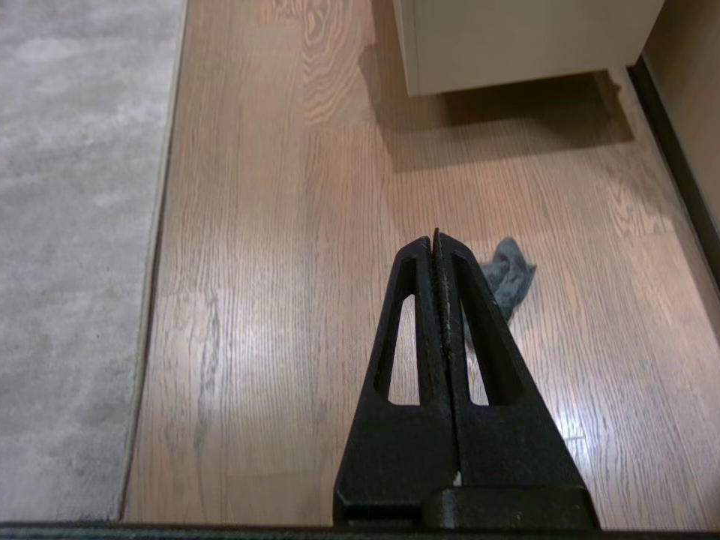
Question: what depth is the cloth at (510, 275) at
[cm]
Answer: Approx. 68.6 cm.

Question: In this image, is the floor at (272, 301) over 50 cm away from the camera? Yes or no?
Answer: Yes.

Question: I'd like to know which is nearer the camera: the spot at (523, 77) or the spot at (234, 37).
Answer: The spot at (523, 77).

Question: So is the spot at (46, 181) further from the camera than 43 cm, would you say? Yes or no?
Answer: Yes.

Question: How far from the camera would you say the spot at (104, 298) is (cm)?
Answer: Approx. 83.1 cm.

Question: camera to the spot at (310, 205) distance pls
[cm]
Answer: Approx. 85.7 cm.

Question: please estimate depth for the spot at (657, 199)
[cm]
Answer: Approx. 78.2 cm.

